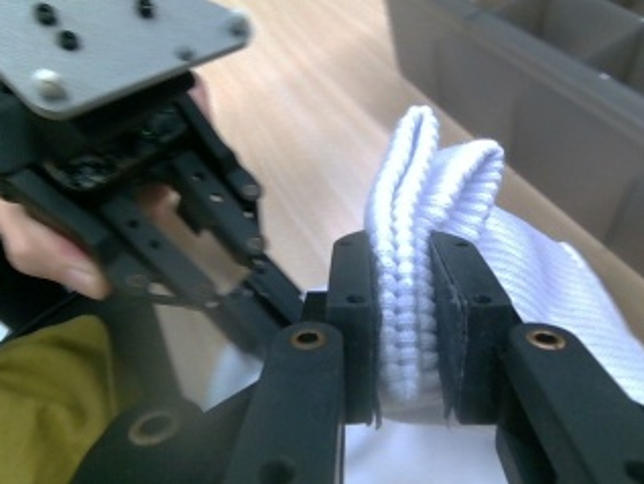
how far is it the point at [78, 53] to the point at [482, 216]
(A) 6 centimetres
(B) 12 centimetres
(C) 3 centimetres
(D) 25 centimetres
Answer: (B)
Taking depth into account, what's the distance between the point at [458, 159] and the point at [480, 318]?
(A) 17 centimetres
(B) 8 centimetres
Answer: (B)
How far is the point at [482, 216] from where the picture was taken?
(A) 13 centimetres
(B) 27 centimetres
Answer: (A)
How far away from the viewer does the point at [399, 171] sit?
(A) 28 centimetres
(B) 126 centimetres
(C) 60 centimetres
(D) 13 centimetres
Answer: (D)
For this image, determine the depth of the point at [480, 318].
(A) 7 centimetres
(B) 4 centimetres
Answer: (A)
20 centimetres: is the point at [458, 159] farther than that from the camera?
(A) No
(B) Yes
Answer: (A)
